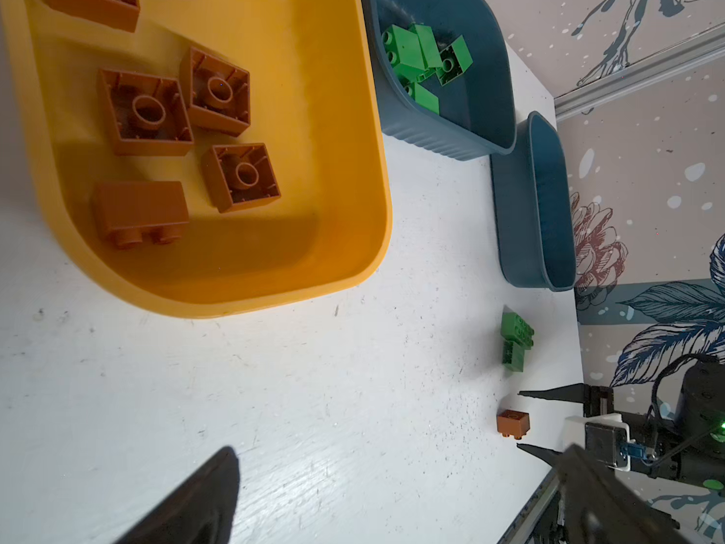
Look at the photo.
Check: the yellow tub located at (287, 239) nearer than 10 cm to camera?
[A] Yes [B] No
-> B
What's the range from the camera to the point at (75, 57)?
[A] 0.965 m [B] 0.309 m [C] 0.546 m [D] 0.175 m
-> D
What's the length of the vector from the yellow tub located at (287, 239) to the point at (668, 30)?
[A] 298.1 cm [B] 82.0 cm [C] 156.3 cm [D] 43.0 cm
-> B
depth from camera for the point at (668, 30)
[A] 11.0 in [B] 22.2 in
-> B
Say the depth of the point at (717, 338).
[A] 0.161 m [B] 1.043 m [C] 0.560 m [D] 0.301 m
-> C
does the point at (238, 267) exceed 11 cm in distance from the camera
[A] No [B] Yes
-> B
